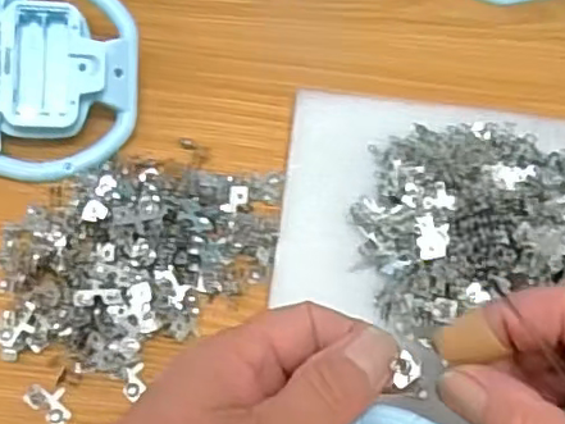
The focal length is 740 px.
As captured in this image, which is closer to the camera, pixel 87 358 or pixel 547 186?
pixel 87 358

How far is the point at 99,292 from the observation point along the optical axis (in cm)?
31.1

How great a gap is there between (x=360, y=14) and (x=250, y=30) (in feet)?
0.217

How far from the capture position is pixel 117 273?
1.061ft

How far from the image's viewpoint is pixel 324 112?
0.379m

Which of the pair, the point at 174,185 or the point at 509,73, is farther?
the point at 509,73

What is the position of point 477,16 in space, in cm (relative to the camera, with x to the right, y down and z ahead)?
(11.3, -11.5, 43.8)

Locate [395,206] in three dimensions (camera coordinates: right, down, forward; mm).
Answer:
(51, -2, 344)

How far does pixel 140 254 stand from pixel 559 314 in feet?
0.579

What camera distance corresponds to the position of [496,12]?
44.2cm

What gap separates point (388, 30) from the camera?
0.428 metres

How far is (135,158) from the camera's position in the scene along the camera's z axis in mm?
356

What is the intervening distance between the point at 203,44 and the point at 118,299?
0.160 metres

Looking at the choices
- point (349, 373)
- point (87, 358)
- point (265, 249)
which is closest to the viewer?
point (349, 373)

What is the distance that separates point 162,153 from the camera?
361 mm

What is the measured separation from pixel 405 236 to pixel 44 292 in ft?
0.528

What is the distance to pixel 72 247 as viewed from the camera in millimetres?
329

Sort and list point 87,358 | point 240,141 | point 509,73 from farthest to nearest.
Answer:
point 509,73 → point 240,141 → point 87,358

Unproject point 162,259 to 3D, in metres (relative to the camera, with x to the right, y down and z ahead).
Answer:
(-0.054, 0.021, 0.330)

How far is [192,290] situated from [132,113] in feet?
0.317

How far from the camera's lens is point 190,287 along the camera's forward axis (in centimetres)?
32.7

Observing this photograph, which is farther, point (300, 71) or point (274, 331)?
point (300, 71)

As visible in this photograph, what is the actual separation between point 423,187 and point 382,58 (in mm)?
106
